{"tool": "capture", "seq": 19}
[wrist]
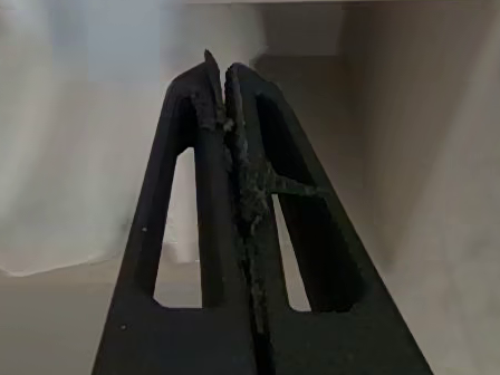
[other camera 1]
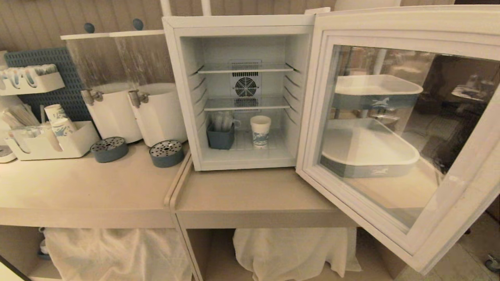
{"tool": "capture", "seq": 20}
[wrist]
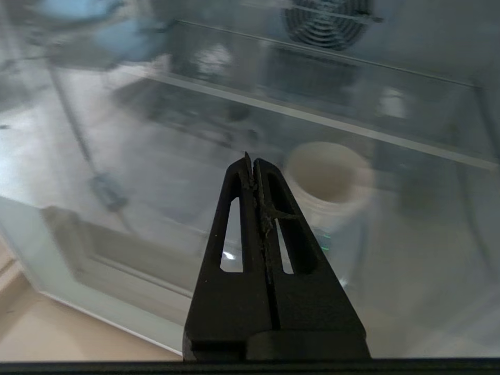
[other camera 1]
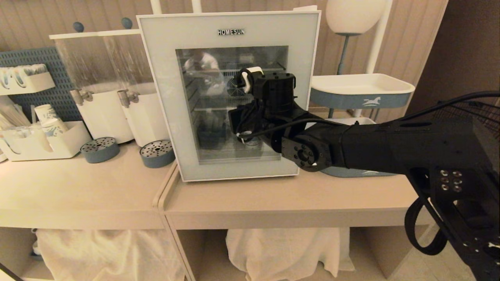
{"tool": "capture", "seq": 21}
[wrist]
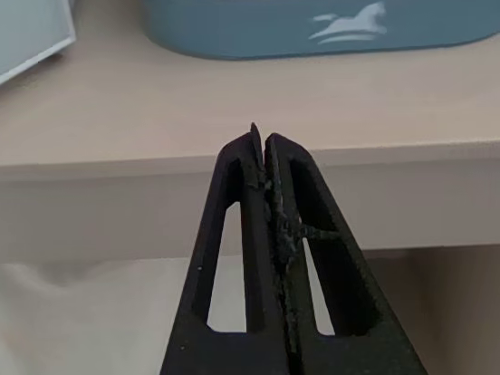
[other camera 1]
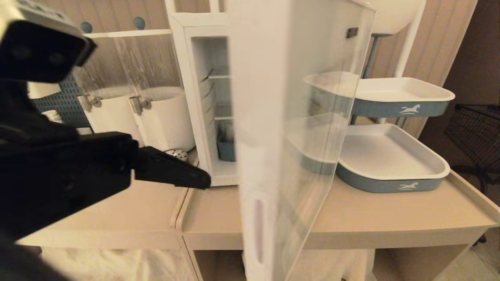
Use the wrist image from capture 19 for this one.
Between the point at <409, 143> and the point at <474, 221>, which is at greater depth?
The point at <474, 221> is further.
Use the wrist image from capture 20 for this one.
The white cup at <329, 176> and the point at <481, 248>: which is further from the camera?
The white cup at <329, 176> is further away.
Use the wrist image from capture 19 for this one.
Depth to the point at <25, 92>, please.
Maybe 63.1 centimetres.
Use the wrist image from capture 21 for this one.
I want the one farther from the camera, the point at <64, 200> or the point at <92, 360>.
The more distant is the point at <92, 360>.
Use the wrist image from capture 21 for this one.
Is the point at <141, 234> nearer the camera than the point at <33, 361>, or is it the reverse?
The point at <141, 234>, by the look of it.
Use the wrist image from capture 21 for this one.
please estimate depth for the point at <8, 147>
It's about 38.0 centimetres away.
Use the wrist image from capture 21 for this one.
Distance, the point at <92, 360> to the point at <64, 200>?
I get 32.4 centimetres.
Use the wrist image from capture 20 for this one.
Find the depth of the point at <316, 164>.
Maybe 28.8 centimetres.
